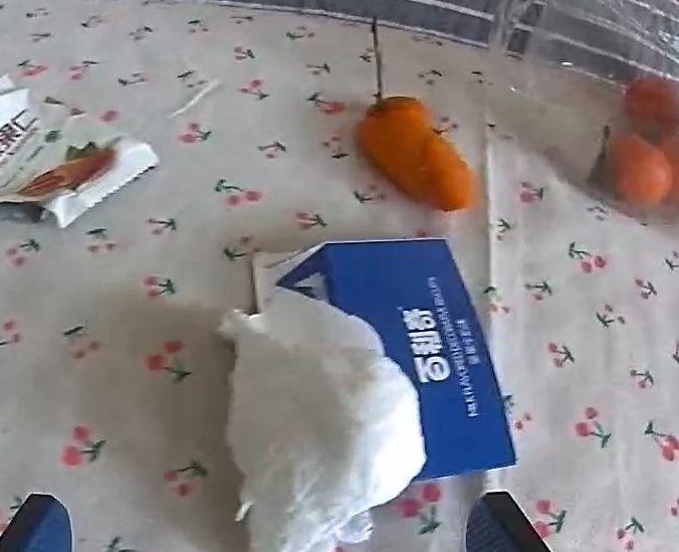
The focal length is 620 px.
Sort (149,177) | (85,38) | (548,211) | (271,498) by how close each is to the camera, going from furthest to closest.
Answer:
(85,38), (548,211), (149,177), (271,498)

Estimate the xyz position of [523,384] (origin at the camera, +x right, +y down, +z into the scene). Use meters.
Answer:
(0.068, 0.038, 0.217)

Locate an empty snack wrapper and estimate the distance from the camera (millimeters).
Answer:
(22,155), 240 millimeters

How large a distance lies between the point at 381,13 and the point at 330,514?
11.74 inches

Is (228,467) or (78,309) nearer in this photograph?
(228,467)

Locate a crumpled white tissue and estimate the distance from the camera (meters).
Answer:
(318, 437), 0.148 meters

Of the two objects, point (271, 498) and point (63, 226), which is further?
point (63, 226)

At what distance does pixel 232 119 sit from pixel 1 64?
13.6 centimetres

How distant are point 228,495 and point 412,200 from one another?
14.7 cm

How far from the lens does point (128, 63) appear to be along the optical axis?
293mm

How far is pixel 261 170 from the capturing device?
26.3 cm

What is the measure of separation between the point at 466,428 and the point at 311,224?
109mm

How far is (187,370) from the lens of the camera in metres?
0.20

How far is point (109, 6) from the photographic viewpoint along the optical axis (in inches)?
12.59

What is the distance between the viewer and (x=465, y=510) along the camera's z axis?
0.18 meters

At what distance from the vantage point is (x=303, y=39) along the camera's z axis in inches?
12.58

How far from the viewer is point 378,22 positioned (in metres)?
0.35

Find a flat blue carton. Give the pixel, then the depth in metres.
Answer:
(424, 341), 0.195 metres

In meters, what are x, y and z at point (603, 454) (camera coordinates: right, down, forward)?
(0.098, 0.062, 0.205)

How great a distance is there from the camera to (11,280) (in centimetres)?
21.1

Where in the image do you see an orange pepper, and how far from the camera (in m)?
(414, 150), 0.255 m
